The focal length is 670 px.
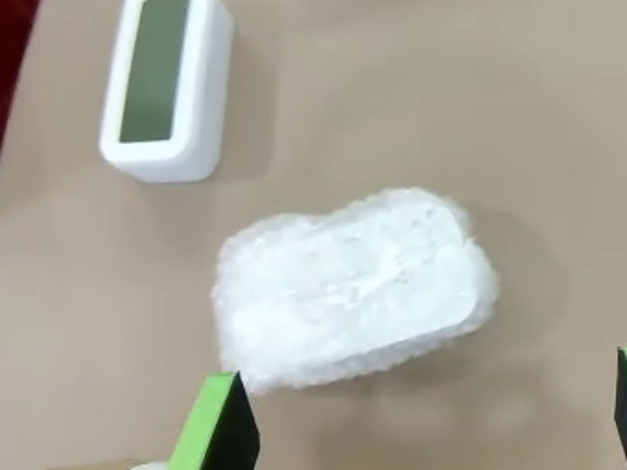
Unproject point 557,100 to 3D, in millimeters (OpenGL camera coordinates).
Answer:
(154, 86, -401)

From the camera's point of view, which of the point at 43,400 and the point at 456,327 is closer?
the point at 456,327

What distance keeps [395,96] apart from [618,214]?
0.163m

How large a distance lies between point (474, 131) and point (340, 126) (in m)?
0.089

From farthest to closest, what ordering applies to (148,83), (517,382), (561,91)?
1. (148,83)
2. (561,91)
3. (517,382)

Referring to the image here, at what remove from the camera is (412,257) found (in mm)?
350

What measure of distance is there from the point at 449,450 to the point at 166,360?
0.193 m

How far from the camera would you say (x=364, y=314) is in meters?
0.347

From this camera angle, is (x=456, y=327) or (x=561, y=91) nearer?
(x=456, y=327)

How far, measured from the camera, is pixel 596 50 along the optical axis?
400 mm

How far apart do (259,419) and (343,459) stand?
6.0 centimetres

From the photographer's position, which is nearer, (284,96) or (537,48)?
(537,48)

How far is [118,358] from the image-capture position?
0.453 metres

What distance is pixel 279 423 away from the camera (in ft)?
1.350

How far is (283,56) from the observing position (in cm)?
46.2

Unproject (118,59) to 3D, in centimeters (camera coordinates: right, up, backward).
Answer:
(-13.8, 11.8, -44.4)

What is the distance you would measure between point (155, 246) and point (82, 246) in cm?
6.4

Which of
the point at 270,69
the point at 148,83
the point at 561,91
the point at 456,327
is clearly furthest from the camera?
the point at 270,69

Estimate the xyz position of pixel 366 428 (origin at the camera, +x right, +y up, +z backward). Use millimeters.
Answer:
(29, -118, -396)

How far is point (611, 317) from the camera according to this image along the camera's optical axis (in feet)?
1.202

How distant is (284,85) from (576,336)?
0.254 metres

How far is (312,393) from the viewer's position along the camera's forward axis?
409 millimetres

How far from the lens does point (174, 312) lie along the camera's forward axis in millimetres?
447
